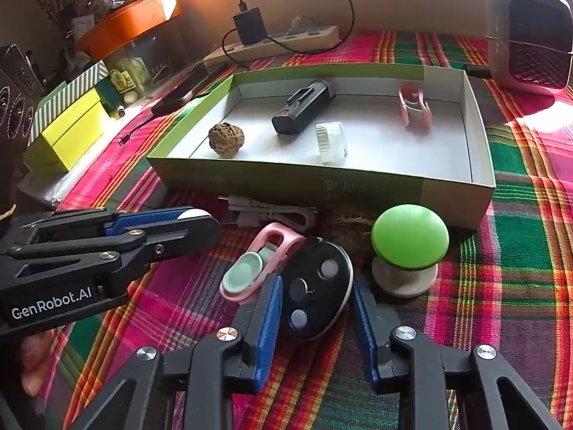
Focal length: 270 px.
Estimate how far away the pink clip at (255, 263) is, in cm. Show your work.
Actual size ≈ 4.6 cm
Endpoints: (223, 296), (290, 229)
Apparent size = √((290 - 223)² + (296 - 229)²) = 95 px
Distance from the camera = focal length × actual size / apparent size = 270 × 4.6 / 95 = 13.1 cm
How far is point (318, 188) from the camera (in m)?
0.150
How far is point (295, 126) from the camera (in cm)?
21.1
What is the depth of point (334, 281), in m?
0.109
